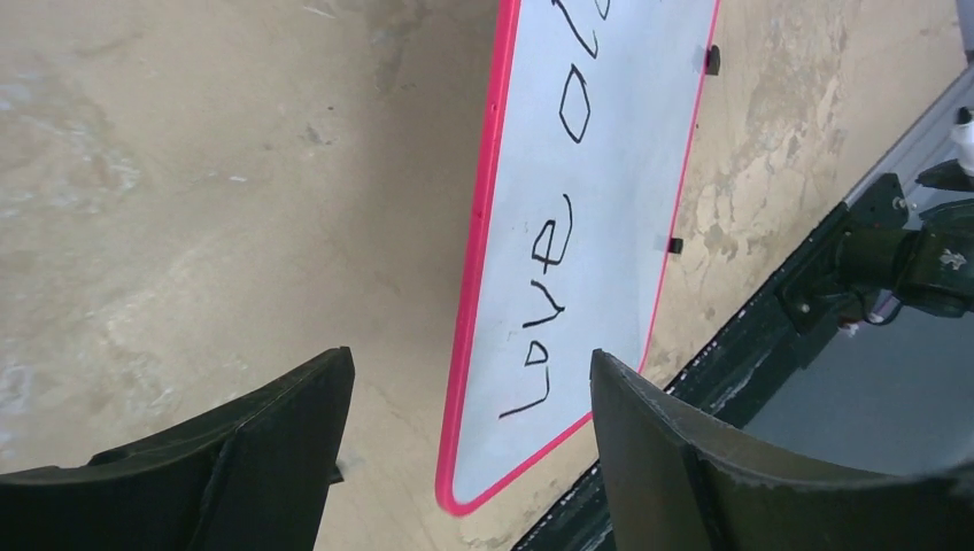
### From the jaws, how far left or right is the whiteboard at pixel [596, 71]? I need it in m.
Relative to the jaws, the side-to-side position of the whiteboard at pixel [596, 71] is 0.057 metres to the right.

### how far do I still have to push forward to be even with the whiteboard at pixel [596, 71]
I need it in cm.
The whiteboard at pixel [596, 71] lies ahead of the gripper tips, along the gripper axis, by 14.8 centimetres.

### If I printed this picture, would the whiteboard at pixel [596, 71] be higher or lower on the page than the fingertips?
The whiteboard at pixel [596, 71] is higher in the picture.

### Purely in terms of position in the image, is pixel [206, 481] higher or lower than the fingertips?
Pixel [206, 481] is lower in the image.

